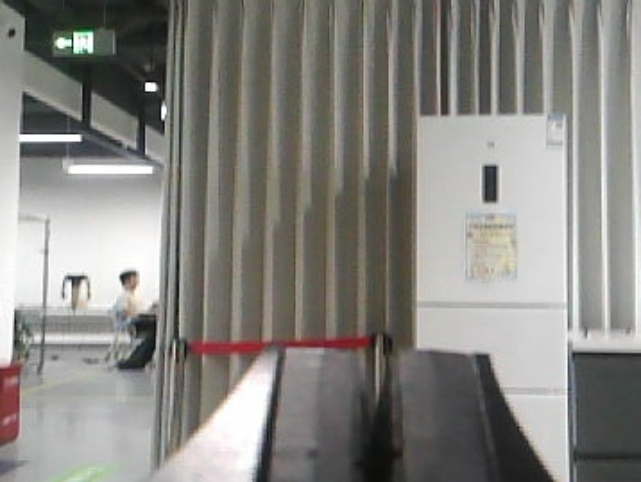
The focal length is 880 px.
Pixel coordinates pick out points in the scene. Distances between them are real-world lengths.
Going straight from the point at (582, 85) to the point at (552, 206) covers 3 feet.
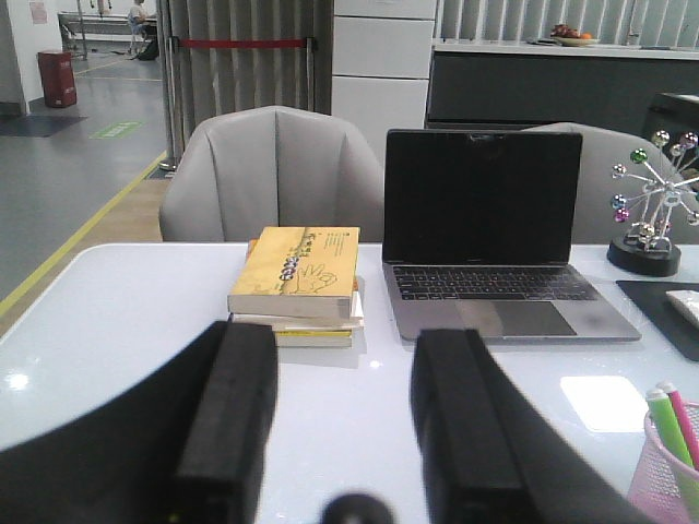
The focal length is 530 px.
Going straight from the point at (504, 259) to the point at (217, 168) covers 2 feet.
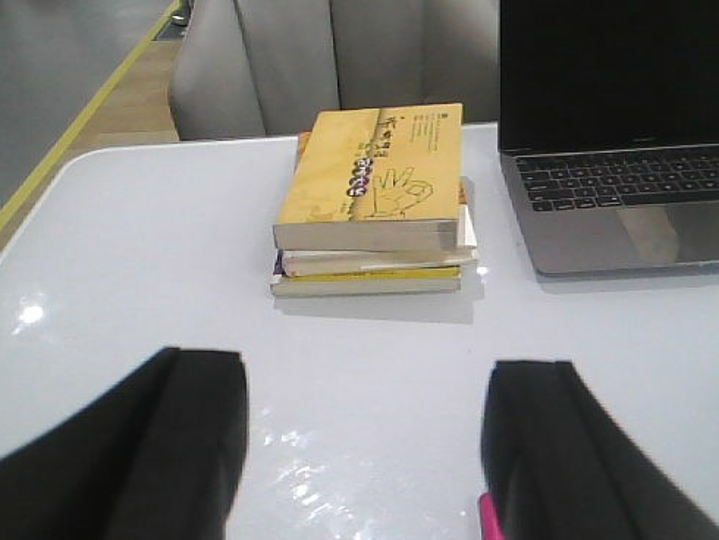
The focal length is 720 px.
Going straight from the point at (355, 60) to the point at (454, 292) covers 2 feet.
